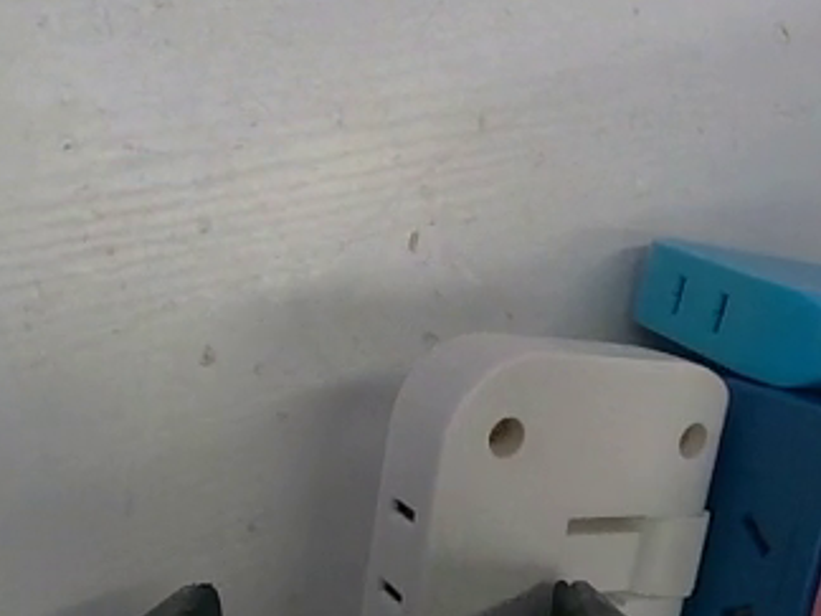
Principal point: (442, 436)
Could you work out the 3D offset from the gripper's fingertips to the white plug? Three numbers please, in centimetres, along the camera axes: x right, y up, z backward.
(2.3, 1.4, 0.1)
